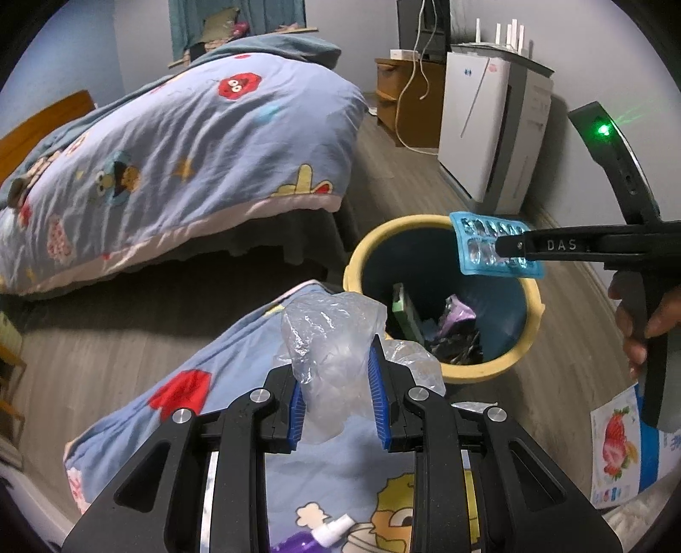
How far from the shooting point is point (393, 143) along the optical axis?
1316 mm

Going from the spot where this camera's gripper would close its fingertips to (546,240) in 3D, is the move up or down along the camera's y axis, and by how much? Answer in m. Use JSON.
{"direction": "up", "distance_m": 0.060}

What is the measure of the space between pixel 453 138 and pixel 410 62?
495mm

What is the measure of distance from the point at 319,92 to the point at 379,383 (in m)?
0.382

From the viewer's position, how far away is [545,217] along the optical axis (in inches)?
29.17

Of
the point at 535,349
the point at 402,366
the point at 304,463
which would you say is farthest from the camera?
the point at 535,349

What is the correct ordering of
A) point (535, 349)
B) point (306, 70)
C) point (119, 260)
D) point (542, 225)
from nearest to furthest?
point (306, 70)
point (119, 260)
point (535, 349)
point (542, 225)

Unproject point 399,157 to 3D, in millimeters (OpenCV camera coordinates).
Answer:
(291, -610, 1171)

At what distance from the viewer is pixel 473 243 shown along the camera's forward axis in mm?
205

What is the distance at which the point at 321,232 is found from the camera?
1.655 feet

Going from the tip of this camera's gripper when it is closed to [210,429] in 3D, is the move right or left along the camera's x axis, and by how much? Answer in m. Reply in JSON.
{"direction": "left", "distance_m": 0.039}

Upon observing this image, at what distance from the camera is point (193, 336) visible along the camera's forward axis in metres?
0.565

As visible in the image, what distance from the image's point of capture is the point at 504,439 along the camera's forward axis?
50 mm

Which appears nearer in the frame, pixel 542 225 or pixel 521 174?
pixel 521 174

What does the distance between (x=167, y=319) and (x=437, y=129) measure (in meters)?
1.463

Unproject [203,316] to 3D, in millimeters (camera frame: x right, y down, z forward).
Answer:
(-353, 91, 604)

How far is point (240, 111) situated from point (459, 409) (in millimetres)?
429

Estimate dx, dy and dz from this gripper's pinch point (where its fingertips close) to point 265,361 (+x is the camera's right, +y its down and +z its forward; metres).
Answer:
(-0.084, 0.056, 0.146)

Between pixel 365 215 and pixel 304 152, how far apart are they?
565 mm

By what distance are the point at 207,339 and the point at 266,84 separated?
0.554 metres

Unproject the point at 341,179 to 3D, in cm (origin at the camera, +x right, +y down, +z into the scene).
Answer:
(0.0, -13.2, 32.3)

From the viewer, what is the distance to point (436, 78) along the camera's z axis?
933mm

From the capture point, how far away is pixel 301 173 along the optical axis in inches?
12.06

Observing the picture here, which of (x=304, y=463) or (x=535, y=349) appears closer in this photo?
(x=304, y=463)

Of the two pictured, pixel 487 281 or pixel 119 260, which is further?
pixel 119 260

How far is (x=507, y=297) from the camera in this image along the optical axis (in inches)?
13.44

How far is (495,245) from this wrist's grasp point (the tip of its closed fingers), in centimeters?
17.1
